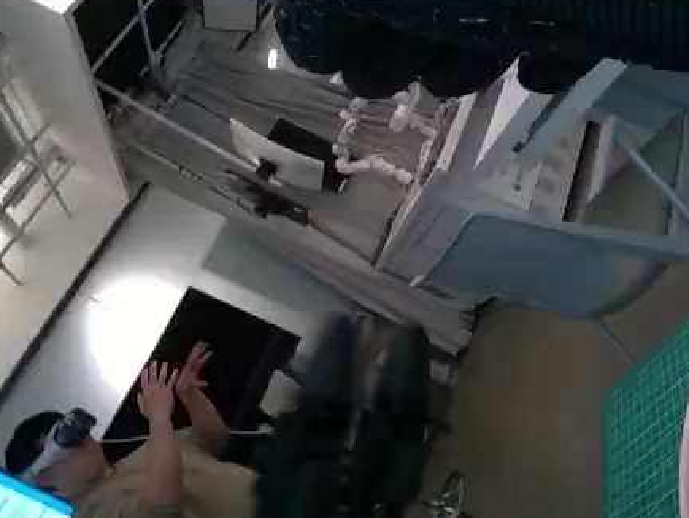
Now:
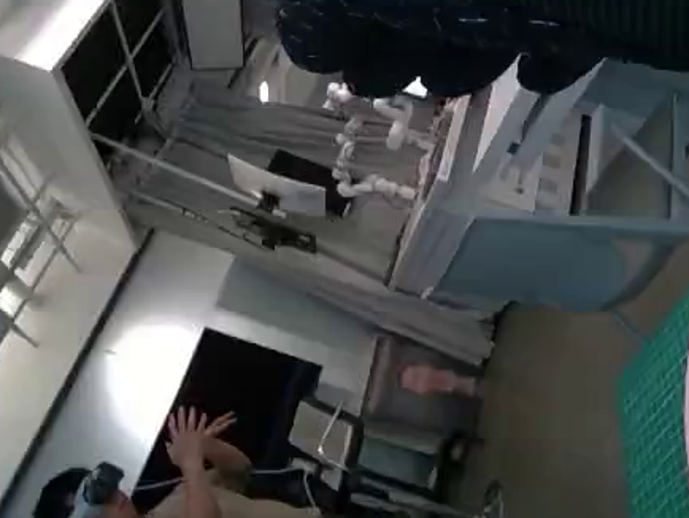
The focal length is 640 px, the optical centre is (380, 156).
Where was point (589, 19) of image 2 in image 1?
on the gripper
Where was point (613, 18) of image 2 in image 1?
on the gripper
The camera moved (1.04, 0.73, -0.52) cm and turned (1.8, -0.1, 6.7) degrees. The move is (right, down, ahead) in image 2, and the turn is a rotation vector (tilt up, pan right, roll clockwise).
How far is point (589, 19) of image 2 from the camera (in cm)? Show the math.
Same point in image 1: it moves with the camera, so can't triangulate
Estimated depth ≈ 7.1 cm
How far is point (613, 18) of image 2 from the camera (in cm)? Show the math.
Same point in image 1: it moves with the camera, so can't triangulate
Estimated depth ≈ 7.0 cm
